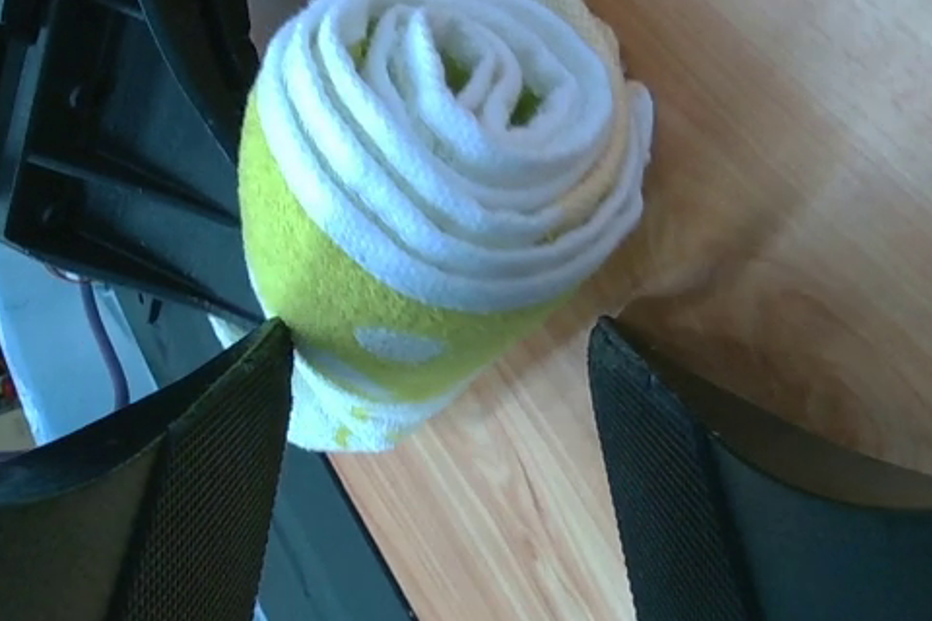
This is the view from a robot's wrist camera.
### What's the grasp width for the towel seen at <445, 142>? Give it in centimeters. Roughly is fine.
Maybe 8 cm.

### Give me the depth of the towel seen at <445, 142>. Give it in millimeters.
Maybe 105 mm.

